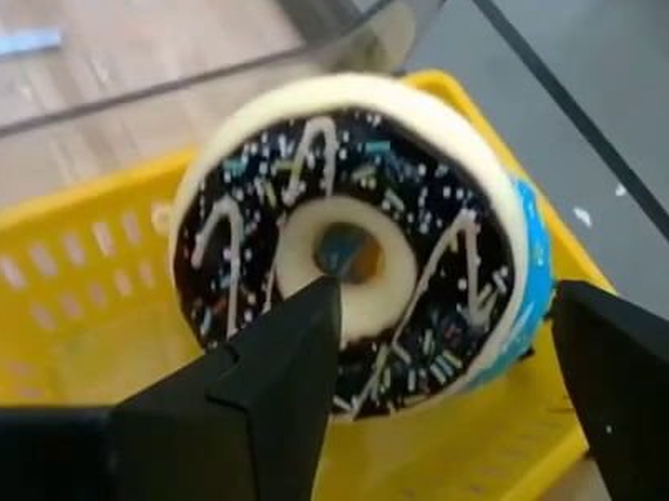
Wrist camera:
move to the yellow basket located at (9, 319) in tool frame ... left by 102 millimeters, down by 15 millimeters, forward by 13 millimeters
